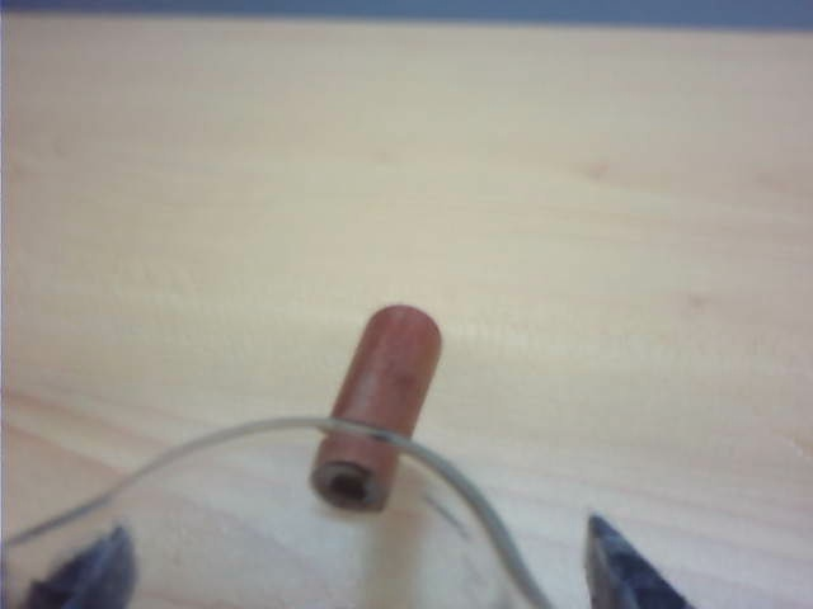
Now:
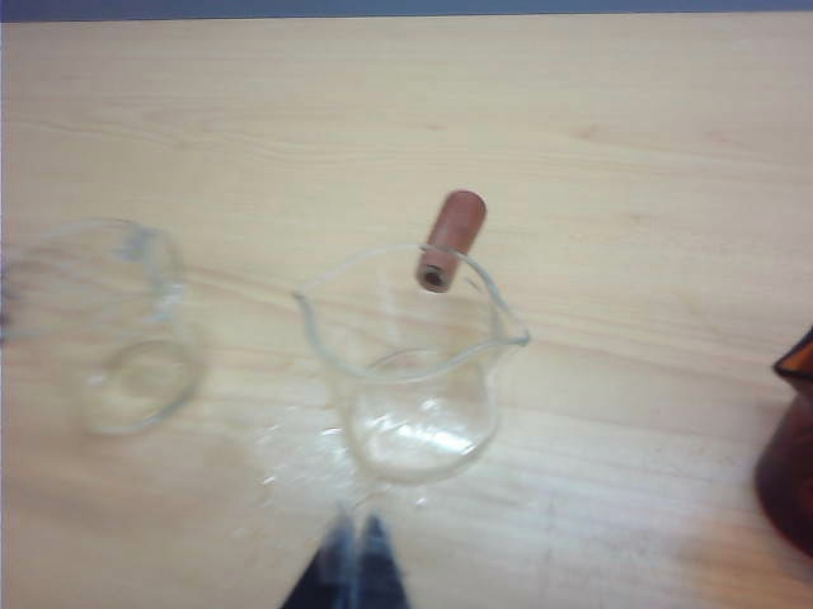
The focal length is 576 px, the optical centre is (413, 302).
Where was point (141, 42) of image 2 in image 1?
[0, 41]
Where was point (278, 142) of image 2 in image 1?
[157, 173]
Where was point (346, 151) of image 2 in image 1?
[256, 189]
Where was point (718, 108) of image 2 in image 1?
[761, 145]
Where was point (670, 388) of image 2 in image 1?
out of view
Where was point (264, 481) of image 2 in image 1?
out of view
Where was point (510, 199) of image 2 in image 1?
[500, 269]
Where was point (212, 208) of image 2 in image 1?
[36, 275]
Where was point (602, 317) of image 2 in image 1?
[687, 494]
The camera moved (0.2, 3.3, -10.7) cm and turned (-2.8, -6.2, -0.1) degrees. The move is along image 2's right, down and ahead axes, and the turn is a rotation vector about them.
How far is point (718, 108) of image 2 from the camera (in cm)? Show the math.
In image 1: (761, 145)
Lens distortion: small
Without the rotation = (761, 145) rotated by (2.8, 6.2, 0.1) degrees = (859, 102)
Parallax in x = 859 - 718 = 141 px
Pixels from centre = 859 - 413 = 446 px
Depth = (focal length × move right - pixels from centre × move ahead) / parallax = (576 × 0.2 - 446 × (-10.7)) / 141 = (115.2 - (-4772.2)) / 141 = 4887.4 / 141 = 34.7 cm
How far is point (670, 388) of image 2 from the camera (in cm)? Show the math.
In image 1: out of view, so can't triangulate
Depth by eye ≈ 21.2 cm
